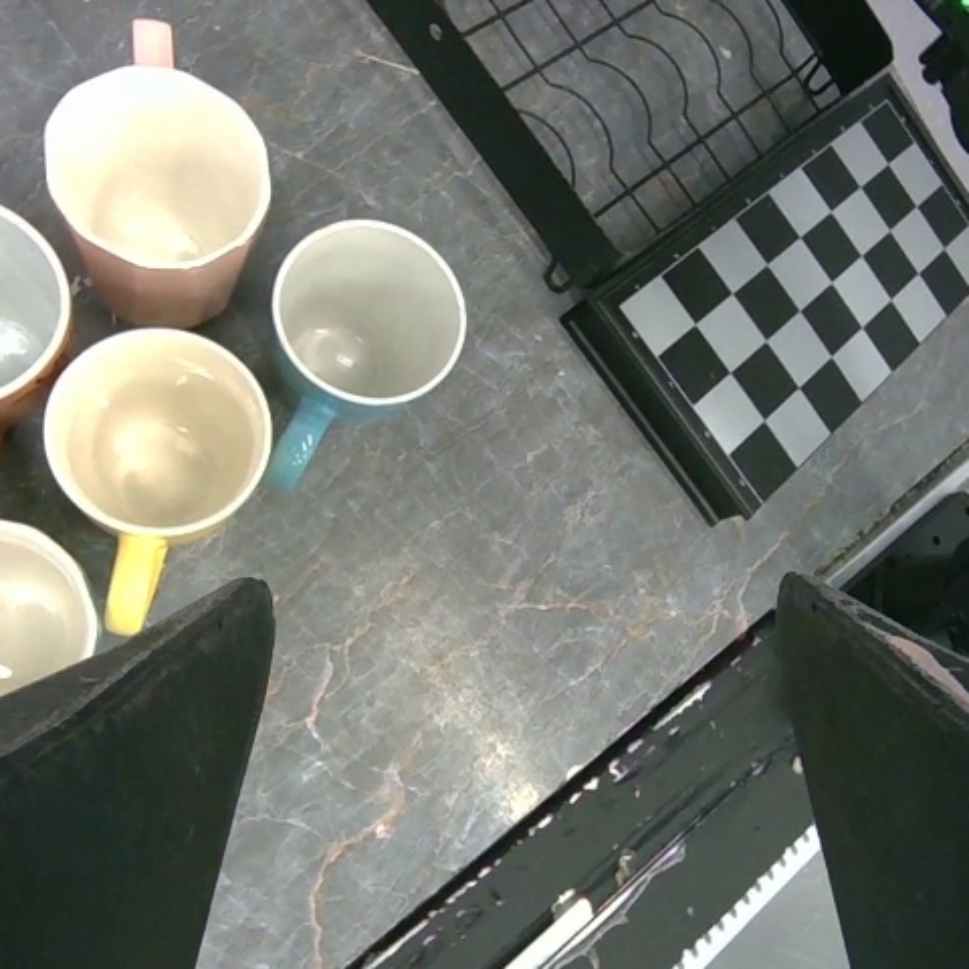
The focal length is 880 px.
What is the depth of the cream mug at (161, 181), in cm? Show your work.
Physical size ≈ 8.6 cm
Edges: (81, 252), (243, 109)
Apparent size = √((243 - 81)² + (252 - 109)²) = 216 px
Depth = focal length × physical size / apparent size = 880 × 8.6 / 216 = 35.0 cm
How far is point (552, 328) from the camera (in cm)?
51.8
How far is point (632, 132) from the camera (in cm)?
53.4
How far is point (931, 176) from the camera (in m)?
0.610
